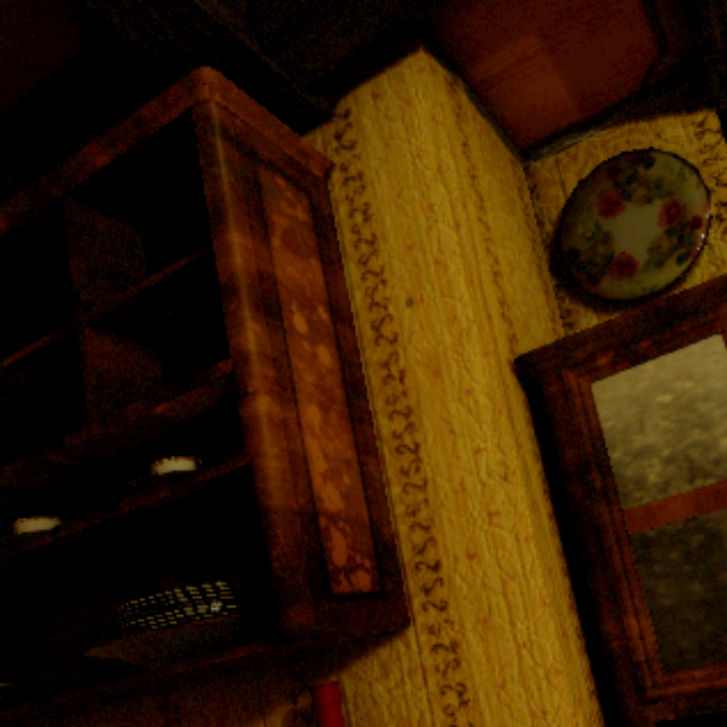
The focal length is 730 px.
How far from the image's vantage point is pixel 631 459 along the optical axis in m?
1.19

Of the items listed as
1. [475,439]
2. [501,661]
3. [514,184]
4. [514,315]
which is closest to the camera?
[501,661]

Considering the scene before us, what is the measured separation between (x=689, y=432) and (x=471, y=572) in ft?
1.43

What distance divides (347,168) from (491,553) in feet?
2.73

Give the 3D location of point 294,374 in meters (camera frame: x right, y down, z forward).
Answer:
(-0.10, 0.03, 1.26)

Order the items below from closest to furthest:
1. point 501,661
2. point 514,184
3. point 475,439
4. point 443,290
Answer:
1. point 501,661
2. point 475,439
3. point 443,290
4. point 514,184

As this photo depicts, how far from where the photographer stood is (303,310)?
4.44ft

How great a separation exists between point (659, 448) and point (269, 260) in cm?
73

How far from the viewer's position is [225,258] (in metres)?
1.27

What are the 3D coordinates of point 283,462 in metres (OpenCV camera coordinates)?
(-0.12, 0.16, 1.14)

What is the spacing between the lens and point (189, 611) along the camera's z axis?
1185mm

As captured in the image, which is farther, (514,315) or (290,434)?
(514,315)

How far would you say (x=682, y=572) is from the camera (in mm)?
1092

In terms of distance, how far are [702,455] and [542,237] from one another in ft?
3.09

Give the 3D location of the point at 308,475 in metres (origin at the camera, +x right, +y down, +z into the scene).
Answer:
(-0.08, 0.18, 1.18)

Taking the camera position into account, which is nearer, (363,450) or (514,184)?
(363,450)

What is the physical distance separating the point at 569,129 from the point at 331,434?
3.76 feet

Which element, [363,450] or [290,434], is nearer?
[290,434]

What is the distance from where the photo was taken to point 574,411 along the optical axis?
1275 mm

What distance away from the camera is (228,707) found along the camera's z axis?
1436 millimetres

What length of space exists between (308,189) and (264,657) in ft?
2.88

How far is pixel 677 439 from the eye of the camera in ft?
3.78

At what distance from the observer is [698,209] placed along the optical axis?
1.67 metres
